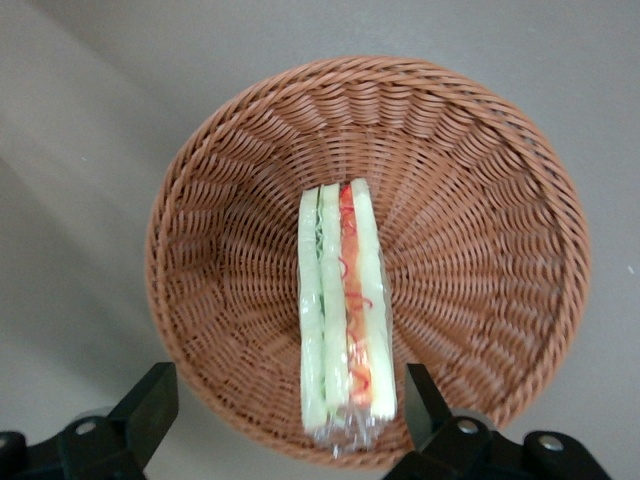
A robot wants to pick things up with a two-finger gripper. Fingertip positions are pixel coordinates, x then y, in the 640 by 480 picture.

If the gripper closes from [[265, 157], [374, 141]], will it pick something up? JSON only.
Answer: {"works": false, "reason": "misses"}

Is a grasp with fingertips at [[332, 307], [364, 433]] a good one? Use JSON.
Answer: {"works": false, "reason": "slips"}

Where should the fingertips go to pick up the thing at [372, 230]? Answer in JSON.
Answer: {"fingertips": [[284, 371], [411, 356]]}

